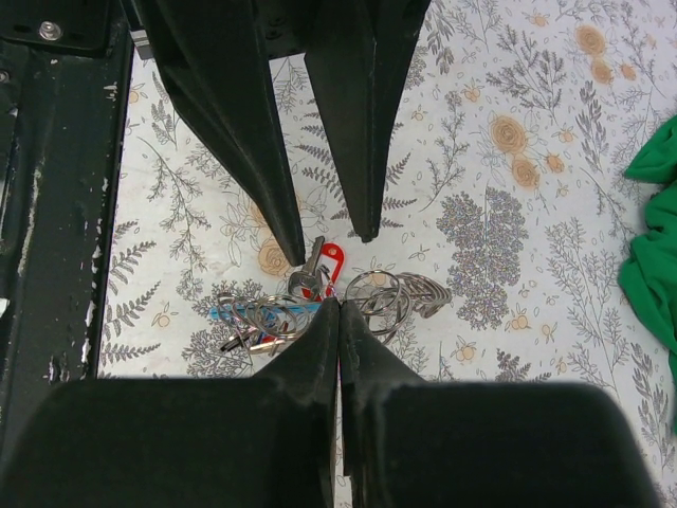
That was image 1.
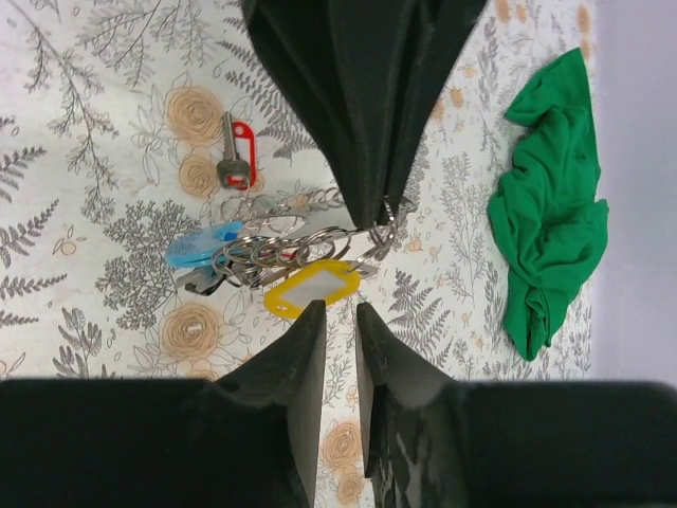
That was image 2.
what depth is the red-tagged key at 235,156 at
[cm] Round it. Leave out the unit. 29
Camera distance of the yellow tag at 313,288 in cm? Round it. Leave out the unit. 17
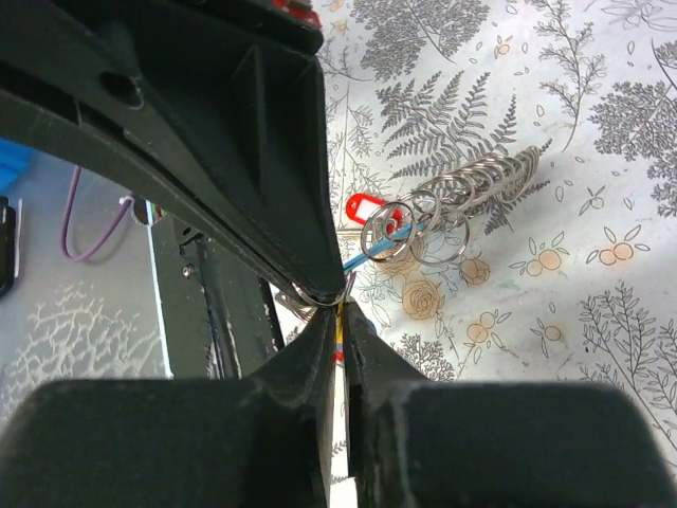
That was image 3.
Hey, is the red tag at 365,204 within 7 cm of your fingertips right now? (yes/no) No
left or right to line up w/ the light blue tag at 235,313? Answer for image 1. left
